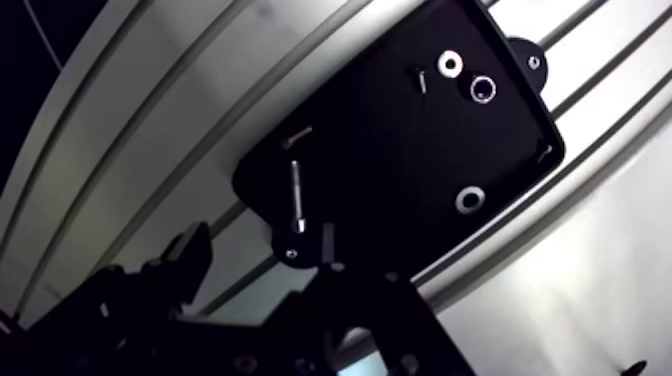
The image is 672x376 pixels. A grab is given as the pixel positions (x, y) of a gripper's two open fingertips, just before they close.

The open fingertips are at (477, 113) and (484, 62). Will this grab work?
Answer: Yes

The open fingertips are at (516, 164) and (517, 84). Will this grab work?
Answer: No

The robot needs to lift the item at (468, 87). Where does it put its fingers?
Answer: [[463, 115], [488, 60]]

